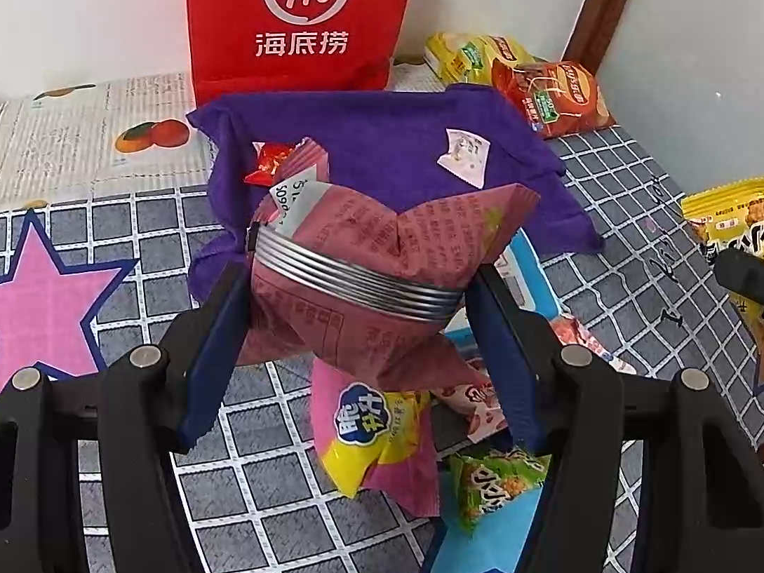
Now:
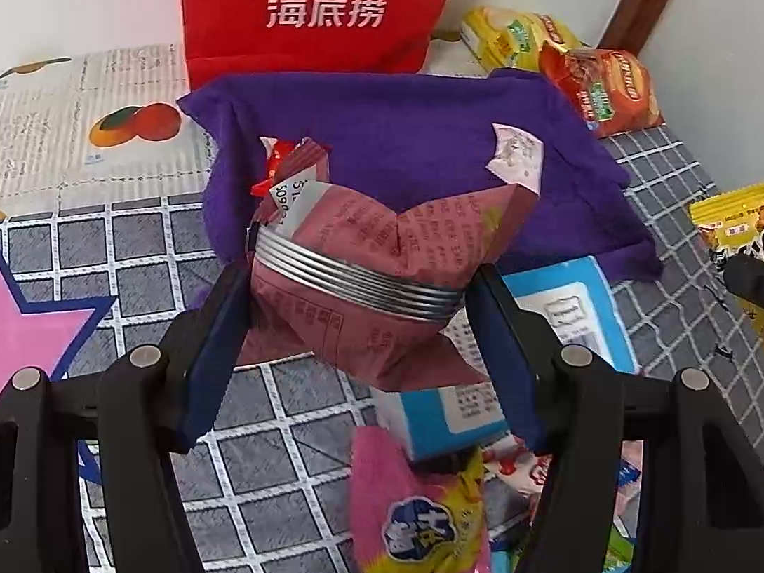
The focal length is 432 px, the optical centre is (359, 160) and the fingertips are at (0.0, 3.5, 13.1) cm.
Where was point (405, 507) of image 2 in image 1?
[349, 392]
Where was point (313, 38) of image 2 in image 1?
[292, 64]
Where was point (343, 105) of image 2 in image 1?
[319, 117]
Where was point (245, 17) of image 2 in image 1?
[239, 49]
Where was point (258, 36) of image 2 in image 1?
[249, 63]
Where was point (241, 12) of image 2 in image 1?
[235, 45]
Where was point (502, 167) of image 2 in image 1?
[451, 161]
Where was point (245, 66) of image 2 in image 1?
[239, 87]
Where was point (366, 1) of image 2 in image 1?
[333, 33]
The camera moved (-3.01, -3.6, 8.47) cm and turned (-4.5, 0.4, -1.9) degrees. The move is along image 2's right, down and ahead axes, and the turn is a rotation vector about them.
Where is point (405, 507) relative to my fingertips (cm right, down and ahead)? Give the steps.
Same point in image 1: (349, 392)
Lens distortion: too large to triangulate
Estimated depth ≈ 13.8 cm
Right of the camera ≈ 1.9 cm
Down from the camera ≈ 14.7 cm
Offset = (right, down, depth) - fingertips = (1.9, 14.7, 13.8) - (0.0, 3.5, 13.1) = (1.9, 11.2, 0.7) cm
Between the fingers? no
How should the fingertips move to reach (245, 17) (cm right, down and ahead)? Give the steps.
Same point in image 1: (239, 49)
Lens distortion: too large to triangulate
Estimated depth ≈ 31.1 cm
Right of the camera ≈ -8.7 cm
Down from the camera ≈ -11.0 cm
Offset = (right, down, depth) - fingertips = (-8.7, -11.0, 31.1) - (0.0, 3.5, 13.1) = (-8.7, -14.5, 18.0) cm
Between the fingers? no
